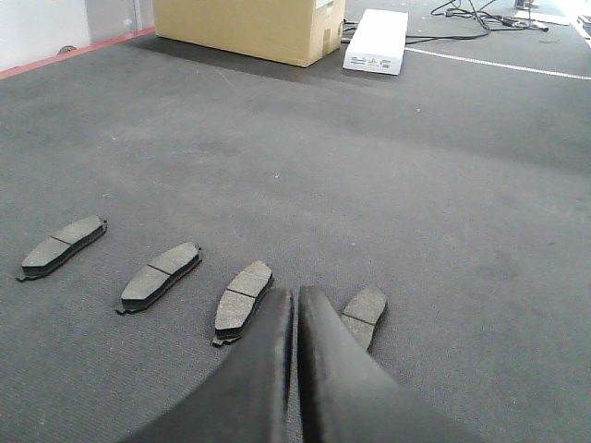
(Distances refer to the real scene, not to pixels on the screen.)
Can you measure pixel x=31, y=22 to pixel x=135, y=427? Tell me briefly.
approx 101.2 cm
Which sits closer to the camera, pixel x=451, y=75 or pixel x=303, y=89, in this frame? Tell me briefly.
Looks like pixel x=303, y=89.
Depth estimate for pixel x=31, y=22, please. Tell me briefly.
About 103.0 cm.
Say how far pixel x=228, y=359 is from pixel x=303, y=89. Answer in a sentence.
That's roughly 95.9 cm.
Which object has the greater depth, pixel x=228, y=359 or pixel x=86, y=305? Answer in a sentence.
Pixel x=86, y=305 is the more distant one.
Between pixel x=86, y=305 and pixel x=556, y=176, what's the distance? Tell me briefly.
Roughly 70.2 cm.
